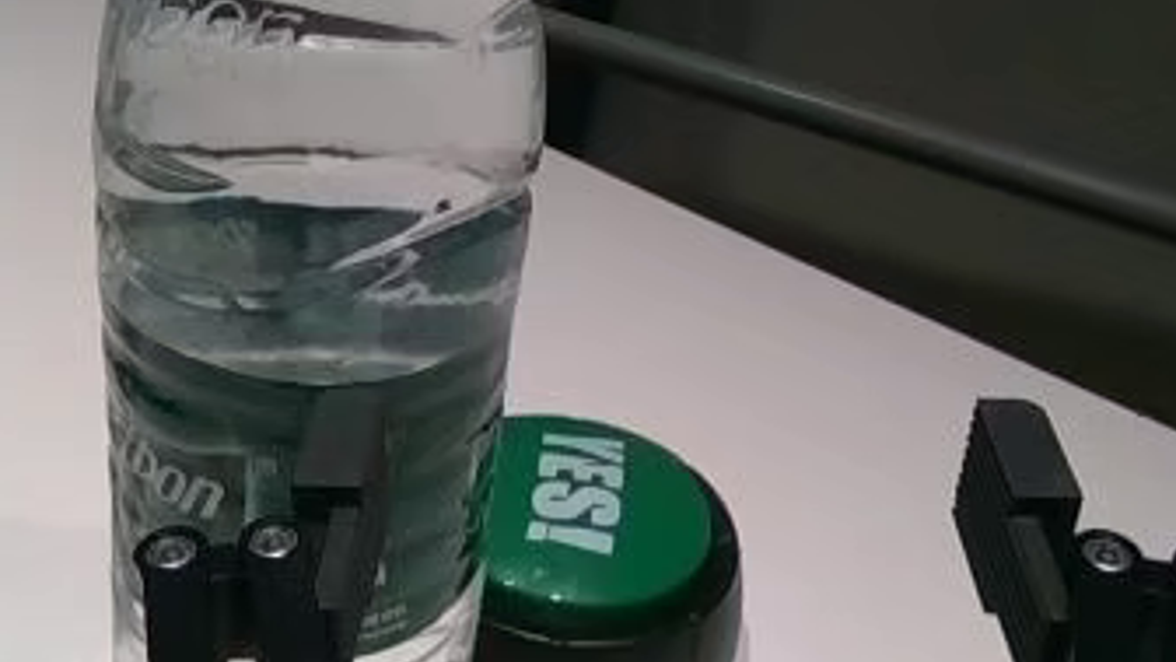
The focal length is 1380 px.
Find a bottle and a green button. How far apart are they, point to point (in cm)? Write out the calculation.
Bottle: at (316, 75), depth ≈ 15.4 cm
Green button: at (596, 527), depth ≈ 27.5 cm
Gap in the image plane ≈ 8.0 cm
Depth gap = 27.5 − 15.4 = 12.1 cm
Total distance = √(gap in the image plane² + depth gap²) = √(8.0² + 12.1²) = 14.5 cm
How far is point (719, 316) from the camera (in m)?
0.41
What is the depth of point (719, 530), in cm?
28.4
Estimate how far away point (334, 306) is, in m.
0.17
